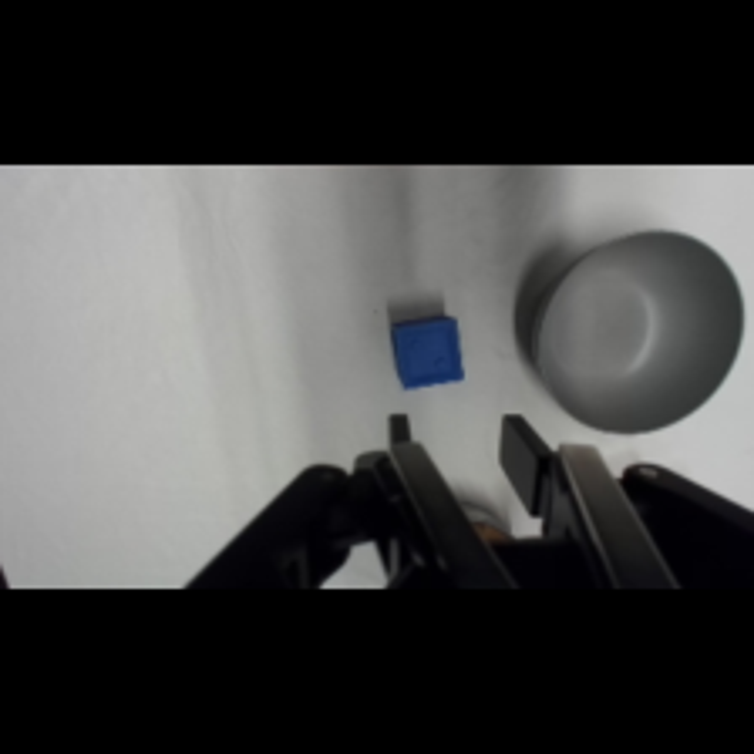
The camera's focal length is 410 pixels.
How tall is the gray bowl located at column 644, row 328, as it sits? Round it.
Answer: About 5 cm
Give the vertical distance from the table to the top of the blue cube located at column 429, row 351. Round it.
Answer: About 5 cm
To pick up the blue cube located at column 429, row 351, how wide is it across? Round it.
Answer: About 5 cm
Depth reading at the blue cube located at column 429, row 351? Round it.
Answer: About 37 cm
